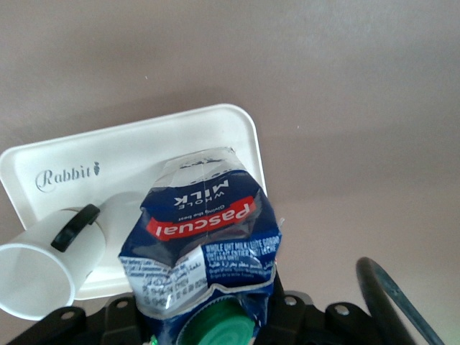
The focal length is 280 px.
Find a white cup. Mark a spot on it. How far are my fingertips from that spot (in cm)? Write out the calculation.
Where the fingertips would meet: pixel (213, 274), depth ≈ 16.4 cm
White cup: pixel (42, 277), depth ≈ 29.7 cm
Ahead = object depth - fingertip depth = 29.7 - 16.4 = 13.3 cm
Right of the fingertips ≈ -19.4 cm
Down from the fingertips ≈ 5.2 cm
Straight-line distance = √(ahead² + right² + down²) = √(13.3² + (-19.4)² + 5.2²) = 24.1 cm
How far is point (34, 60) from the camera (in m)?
0.294
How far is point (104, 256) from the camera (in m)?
0.360
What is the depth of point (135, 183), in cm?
33.1
